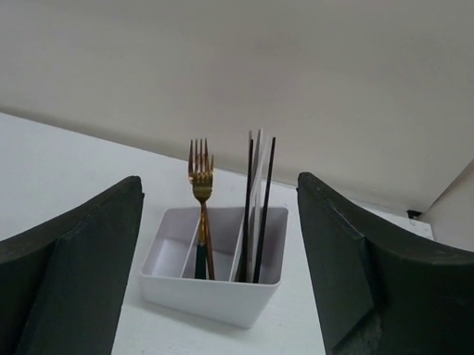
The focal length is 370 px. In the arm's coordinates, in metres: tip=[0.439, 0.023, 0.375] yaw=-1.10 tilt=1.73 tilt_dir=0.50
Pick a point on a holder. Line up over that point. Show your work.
Holder: at (222, 299)
Spot straight below the gripper: below the picture
Offset right in the picture ≈ 0.036 m
Offset up in the picture ≈ 0.082 m
Picture right, in the arm's axes = (cos(yaw), sin(yaw)) = (cos(-1.10), sin(-1.10)) = (0.454, -0.891)
Picture up, in the arm's axes = (-sin(yaw), cos(yaw)) = (0.891, 0.454)
Move = offset right × picture right + offset up × picture up = 0.036 × (0.454, -0.891) + 0.082 × (0.891, 0.454) = (0.089, 0.005) m
Goal = tip + move = (0.439, 0.023) + (0.089, 0.005) = (0.528, 0.028) m
Distance to move = √(0.089² + 0.005²) = 0.089 m
Lined up already (within 0.02 m)? 0.089 ≥ 0.02, so no
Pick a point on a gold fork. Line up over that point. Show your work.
Gold fork: at (200, 165)
Spot straight below the gripper: below the picture
Offset right in the picture ≈ -0.003 m
Offset up in the picture ≈ 0.209 m
Picture right, in the arm's axes = (cos(yaw), sin(yaw)) = (cos(-1.10), sin(-1.10)) = (0.454, -0.891)
Picture up, in the arm's axes = (-sin(yaw), cos(yaw)) = (0.891, 0.454)
Move = offset right × picture right + offset up × picture up = -0.003 × (0.454, -0.891) + 0.209 × (0.891, 0.454) = (0.185, 0.098) m
Goal = tip + move = (0.439, 0.023) + (0.185, 0.098) = (0.624, 0.121) m
Distance to move = √(0.185² + 0.098²) = 0.209 m
Lined up already (within 0.02 m)? 0.209 ≥ 0.02, so no
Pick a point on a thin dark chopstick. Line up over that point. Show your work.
Thin dark chopstick: at (261, 250)
Spot straight below the gripper: below the picture
Offset right in the picture ≈ 0.077 m
Offset up in the picture ≈ 0.130 m
Picture right, in the arm's axes = (cos(yaw), sin(yaw)) = (cos(-1.10), sin(-1.10)) = (0.454, -0.891)
Picture up, in the arm's axes = (-sin(yaw), cos(yaw)) = (0.891, 0.454)
Move = offset right × picture right + offset up × picture up = 0.077 × (0.454, -0.891) + 0.130 × (0.891, 0.454) = (0.151, -0.010) m
Goal = tip + move = (0.439, 0.023) + (0.151, -0.010) = (0.590, 0.013) m
Distance to move = √(0.151² + (-0.010)²) = 0.151 m
Lined up already (within 0.02 m)? 0.151 ≥ 0.02, so no
